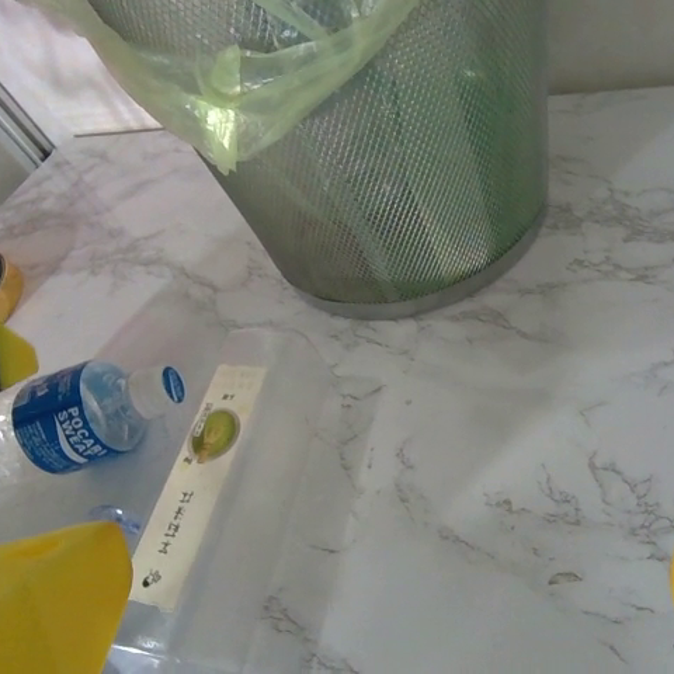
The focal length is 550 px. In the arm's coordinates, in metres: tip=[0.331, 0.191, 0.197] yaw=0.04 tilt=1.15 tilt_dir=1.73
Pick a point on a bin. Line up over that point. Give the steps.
Bin: at (369, 169)
Where the gripper would land: below the image
Error right in the image ~ -0.031 m
Error up in the image ~ 0.206 m
Image right, in the arm's axes = (cos(yaw), sin(yaw)) = (cos(0.04), sin(0.04)) = (0.999, 0.040)
Image up, in the arm's axes = (-sin(yaw), cos(yaw)) = (-0.040, 0.999)
Move = error right * image right + error up * image up = -0.031 * (0.999, 0.040) + 0.206 * (-0.040, 0.999) = (-0.039, 0.205) m
Target = tip + move = (0.331, 0.191) + (-0.039, 0.205) = (0.292, 0.396) m
Distance to move = sqrt((-0.039)**2 + 0.205**2) = 0.209 m
Lined up before moving (within 0.02 m)? 0.209 >= 0.02, so no
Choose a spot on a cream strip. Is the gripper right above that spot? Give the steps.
Cream strip: at (194, 478)
Where the gripper would land: below the image
Error right in the image ~ -0.138 m
Error up in the image ~ 0.089 m
Image right, in the arm's axes = (cos(yaw), sin(yaw)) = (cos(0.04), sin(0.04)) = (0.999, 0.040)
Image up, in the arm's axes = (-sin(yaw), cos(yaw)) = (-0.040, 0.999)
Move = error right * image right + error up * image up = -0.138 * (0.999, 0.040) + 0.089 * (-0.040, 0.999) = (-0.141, 0.083) m
Target = tip + move = (0.331, 0.191) + (-0.141, 0.083) = (0.190, 0.274) m
Distance to move = sqrt((-0.141)**2 + 0.083**2) = 0.164 m
Lined up (within 0.02 m)? 0.164 >= 0.02, so no
